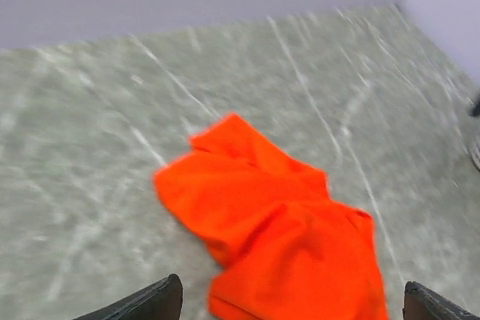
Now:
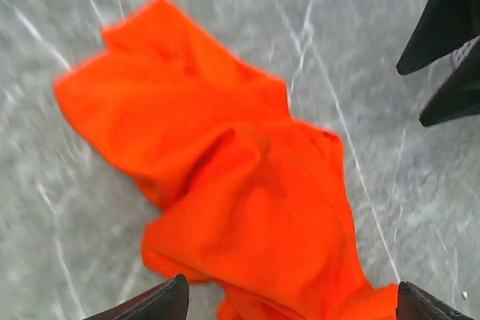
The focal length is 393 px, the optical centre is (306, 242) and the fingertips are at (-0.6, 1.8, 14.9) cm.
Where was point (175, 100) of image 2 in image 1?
[241, 185]
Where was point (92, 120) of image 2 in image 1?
[179, 200]
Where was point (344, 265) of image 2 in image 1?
out of view
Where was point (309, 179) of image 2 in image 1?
[344, 246]
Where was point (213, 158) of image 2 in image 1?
[268, 227]
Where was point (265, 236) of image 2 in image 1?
[307, 289]
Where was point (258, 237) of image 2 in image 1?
[301, 289]
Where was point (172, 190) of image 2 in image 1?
[235, 250]
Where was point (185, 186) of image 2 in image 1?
[245, 247]
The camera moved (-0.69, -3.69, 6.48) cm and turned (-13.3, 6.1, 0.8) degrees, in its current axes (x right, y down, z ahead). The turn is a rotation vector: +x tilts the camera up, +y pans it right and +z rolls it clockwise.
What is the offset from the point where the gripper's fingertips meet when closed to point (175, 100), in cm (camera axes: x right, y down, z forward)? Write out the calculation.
Same point in image 1: (241, 185)
Lens distortion: small
Without the rotation = (241, 185) rotated by (13.3, -6.1, -0.8) degrees = (190, 85)
Shift in x = 190 - 175 = 15 px
Pixels from centre = 190 - 306 = -116 px
Depth = (focal length × move right - pixels from centre × move ahead) / shift = (393 × (-0.69) - (-116) × 6.48) / 15 = (-271.17 - (-751.68)) / 15 = 480.51 / 15 = 32.0 cm
Right of the camera = (x - centre x) × depth / focal length = (175 - 306) × 32.0 / 393 = -10.7 cm
Down from the camera = (y - centre y) × depth / focal length = (100 - 242) × 32.0 / 393 = -11.6 cm
Offset = (right, down, depth) - fingertips = (-10.7, -11.6, 32.0) - (-0.6, 1.8, 14.9) = (-10.1, -13.4, 17.1) cm
Between the fingers? no
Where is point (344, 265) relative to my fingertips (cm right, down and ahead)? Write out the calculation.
Same point in image 1: out of view, so can't triangulate
Depth by eye ≈ 35.8 cm
Right of the camera = (x - centre x) × depth / focal length = (344 - 306) × 35.8 / 393 = 3.5 cm
Down from the camera = (y - centre y) × depth / focal length = (265 - 242) × 35.8 / 393 = 2.1 cm
Offset = (right, down, depth) - fingertips = (3.5, 2.1, 35.8) - (-0.6, 1.8, 14.9) = (4.1, 0.3, 20.9) cm
Between the fingers? no
